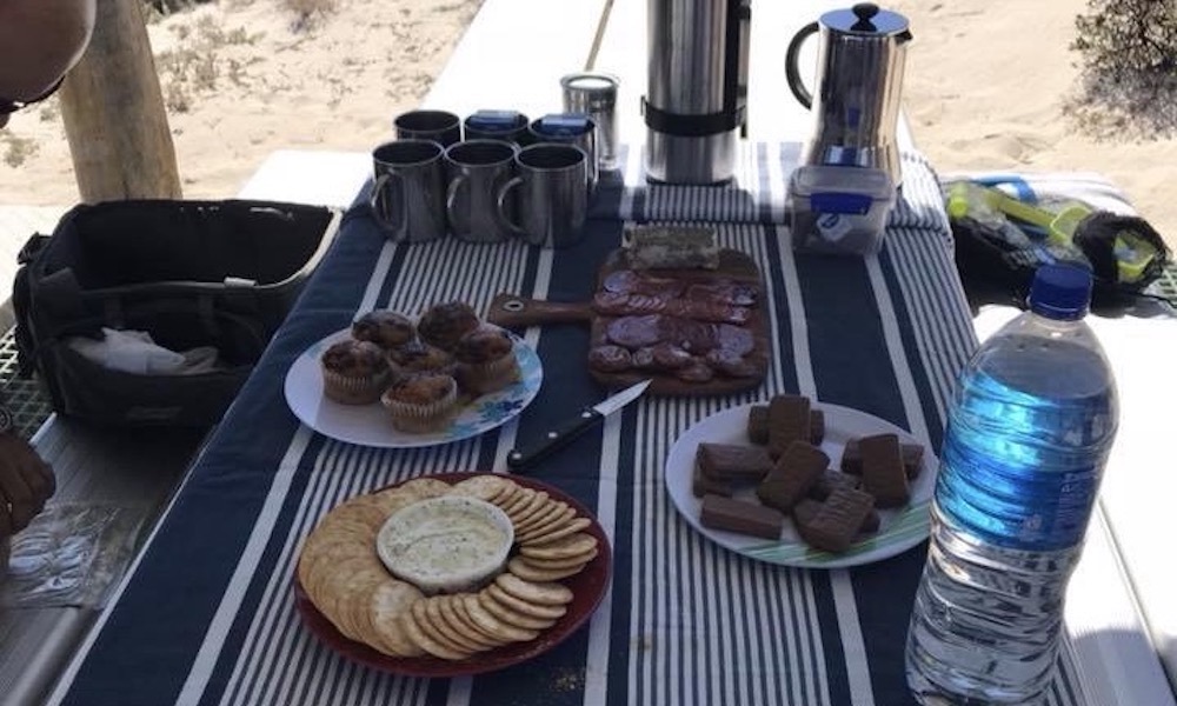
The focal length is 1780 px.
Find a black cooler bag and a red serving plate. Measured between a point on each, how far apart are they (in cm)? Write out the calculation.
Black cooler bag: pixel (161, 299), depth: about 225.3 cm
Red serving plate: pixel (497, 657), depth: about 140.7 cm
Gap in the image plane: about 56.2 cm
Depth gap = 225.3 - 140.7 = 84.6 cm
Distance = sqrt(gap in the image plane^2 + depth gap^2) = sqrt(56.2^2 + 84.6^2) = 101.6 cm
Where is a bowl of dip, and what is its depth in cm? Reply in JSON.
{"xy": [446, 544], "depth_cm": 147.9}
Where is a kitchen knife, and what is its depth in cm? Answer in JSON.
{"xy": [574, 427], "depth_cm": 169.4}
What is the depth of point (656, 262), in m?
2.006
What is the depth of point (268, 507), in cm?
161.4
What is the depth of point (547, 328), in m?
1.918
